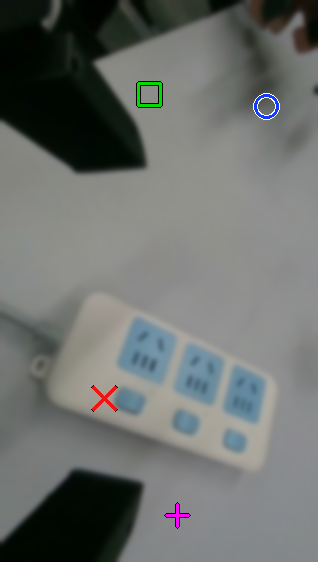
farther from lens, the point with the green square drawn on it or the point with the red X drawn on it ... the point with the green square drawn on it
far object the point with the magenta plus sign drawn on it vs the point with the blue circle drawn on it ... the point with the blue circle drawn on it
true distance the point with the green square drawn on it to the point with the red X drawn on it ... 27.0 centimetres
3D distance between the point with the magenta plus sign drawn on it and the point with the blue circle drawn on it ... 42.3 centimetres
